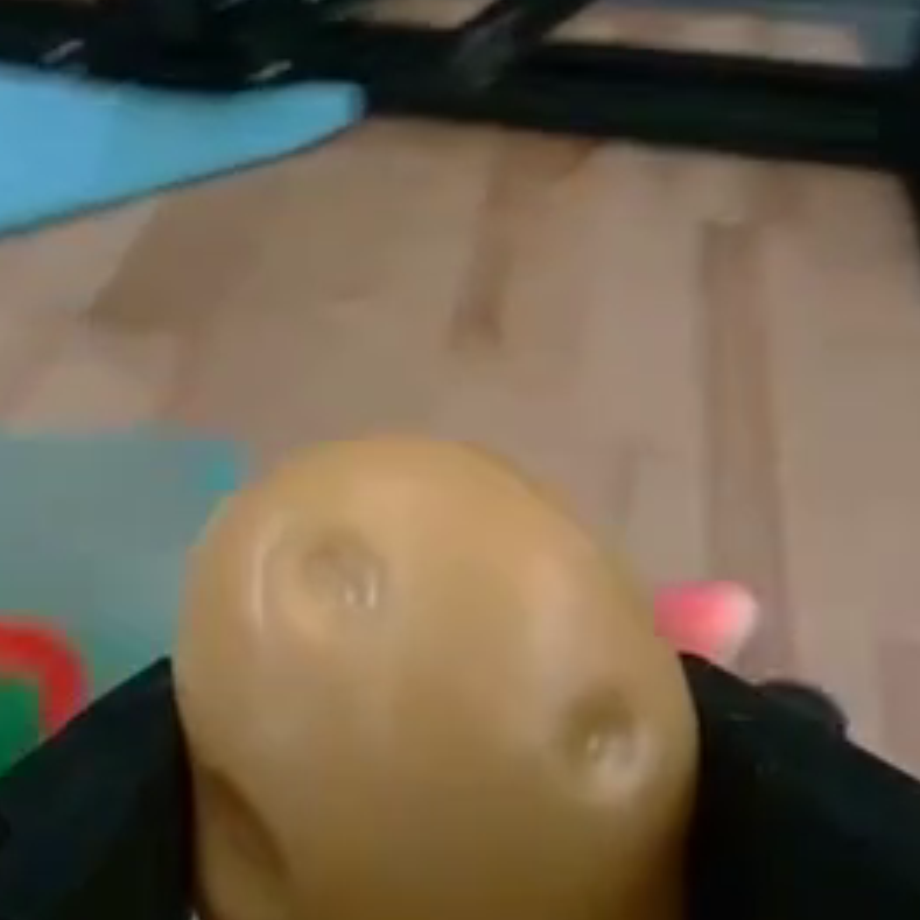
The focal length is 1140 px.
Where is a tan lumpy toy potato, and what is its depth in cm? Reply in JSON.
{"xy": [432, 680], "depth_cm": 7.9}
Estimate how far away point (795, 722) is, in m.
0.091
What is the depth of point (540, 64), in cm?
56.6
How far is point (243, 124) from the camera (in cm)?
54.2
